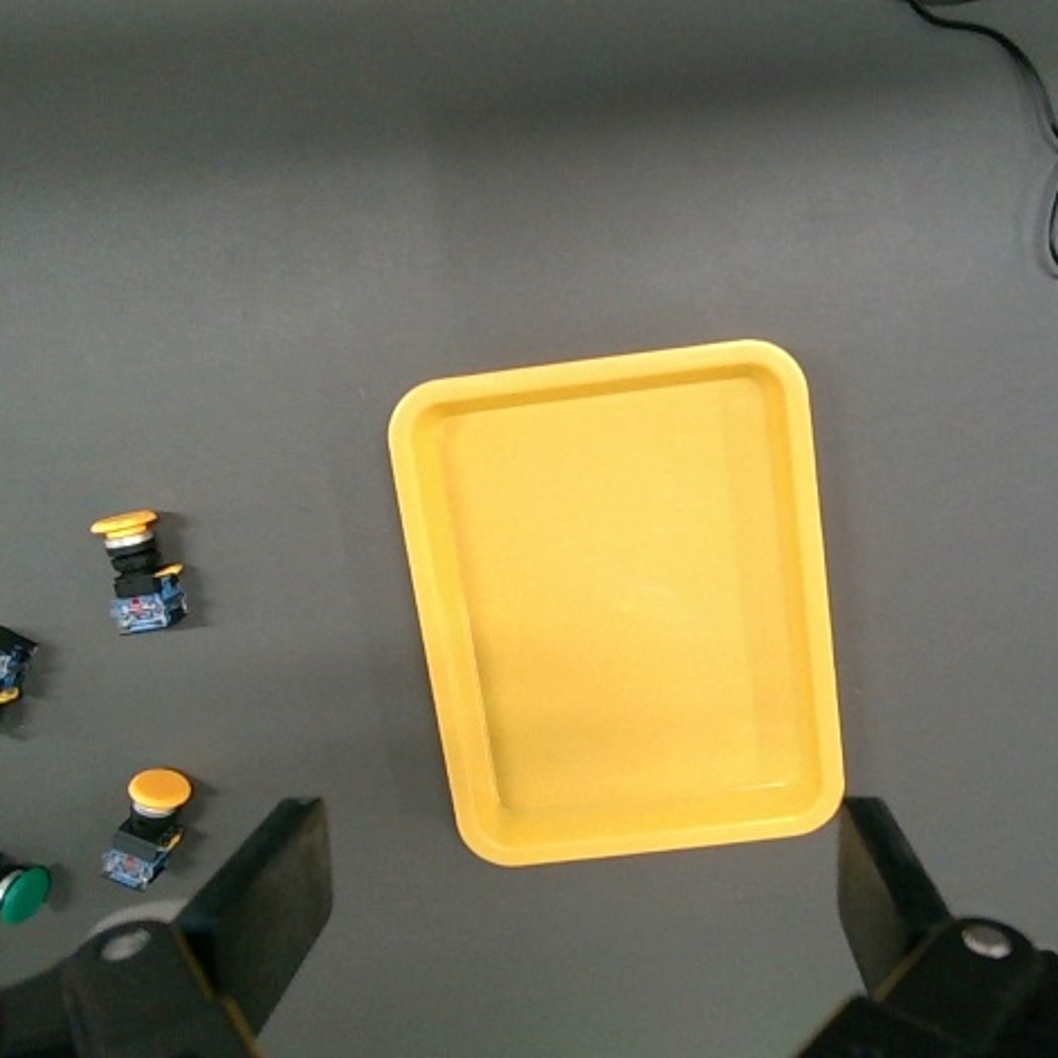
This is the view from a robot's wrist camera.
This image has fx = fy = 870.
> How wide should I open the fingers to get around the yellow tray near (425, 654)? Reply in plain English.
The real-world width of the yellow tray near (425, 654) is close to 0.267 metres.
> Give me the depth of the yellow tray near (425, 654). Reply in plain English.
The camera sees the yellow tray near (425, 654) at a depth of 0.576 metres.
